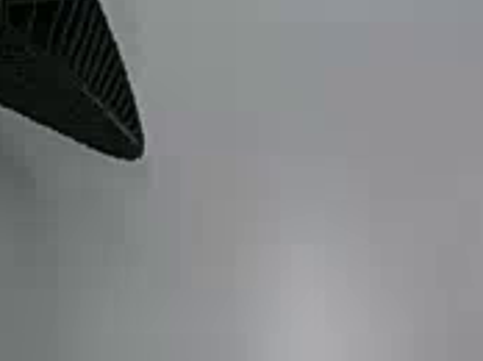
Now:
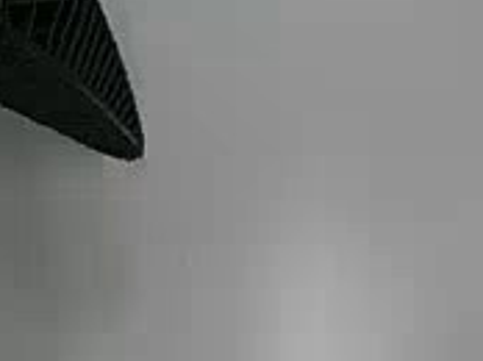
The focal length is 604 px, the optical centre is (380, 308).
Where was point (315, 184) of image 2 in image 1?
[291, 132]
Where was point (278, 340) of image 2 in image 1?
[260, 287]
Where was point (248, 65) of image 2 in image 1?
[221, 8]
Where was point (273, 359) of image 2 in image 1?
[255, 307]
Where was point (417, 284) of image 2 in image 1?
[397, 239]
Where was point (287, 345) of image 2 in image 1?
[268, 293]
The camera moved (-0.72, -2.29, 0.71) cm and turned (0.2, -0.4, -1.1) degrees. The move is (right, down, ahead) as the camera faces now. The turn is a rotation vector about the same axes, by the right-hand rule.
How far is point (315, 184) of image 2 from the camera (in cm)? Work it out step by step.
Same point in image 1: (291, 132)
Lens distortion: small
Corrected for the turn = (291, 132) rotated by (-0.2, 0.4, 1.1) degrees = (299, 133)
Disparity in y = 133 - 184 = -51 px
Pixels from centre = 133 - 308 = -175 px
Depth = (focal length * move down - pixels from centre * move ahead) / disparity = (604 * (-2.29) - (-175) * 0.71) / (-51) = (-1383.16 - (-124.25)) / (-51) = -1258.91 / (-51) = 24.7 cm
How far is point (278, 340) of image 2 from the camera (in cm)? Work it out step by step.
Same point in image 1: (260, 287)
Lens distortion: small
Corrected for the turn = (260, 287) rotated by (-0.2, 0.4, 1.1) degrees = (265, 287)
Disparity in y = 287 - 340 = -53 px
Pixels from centre = 287 - 308 = -21 px
Depth = (focal length * move down - pixels from centre * move ahead) / disparity = (604 * (-2.29) - (-21) * 0.71) / (-53) = (-1383.16 - (-14.91)) / (-53) = -1368.25 / (-53) = 25.8 cm
